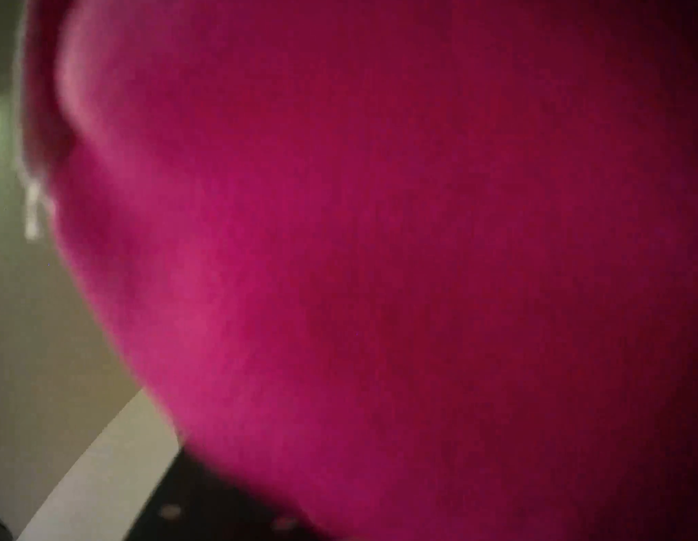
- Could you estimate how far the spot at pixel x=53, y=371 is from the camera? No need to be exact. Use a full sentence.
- The estimated depth of the spot at pixel x=53, y=371 from the camera is 1.9 m.
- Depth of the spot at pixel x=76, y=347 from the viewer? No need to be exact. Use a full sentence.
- The spot at pixel x=76, y=347 lies at roughly 1.9 m from the camera.
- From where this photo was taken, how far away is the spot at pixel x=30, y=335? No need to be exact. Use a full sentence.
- In this image, the depth of the spot at pixel x=30, y=335 is roughly 1.7 m.
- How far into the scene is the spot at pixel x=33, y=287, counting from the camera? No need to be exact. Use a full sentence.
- From the lens, the spot at pixel x=33, y=287 is about 1.6 m away.
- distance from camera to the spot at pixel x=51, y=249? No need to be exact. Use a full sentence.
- In camera coordinates, the spot at pixel x=51, y=249 has a depth of 1.6 m.
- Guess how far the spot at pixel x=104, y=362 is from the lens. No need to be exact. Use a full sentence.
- The estimated depth of the spot at pixel x=104, y=362 from the camera is 2.1 m.
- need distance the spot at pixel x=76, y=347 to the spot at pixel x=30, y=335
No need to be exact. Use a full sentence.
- The vector from the spot at pixel x=76, y=347 to the spot at pixel x=30, y=335 has a length of 0.3 m.
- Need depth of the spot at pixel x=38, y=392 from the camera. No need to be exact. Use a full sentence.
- Along the camera's viewing axis, the spot at pixel x=38, y=392 is 1.9 m out.
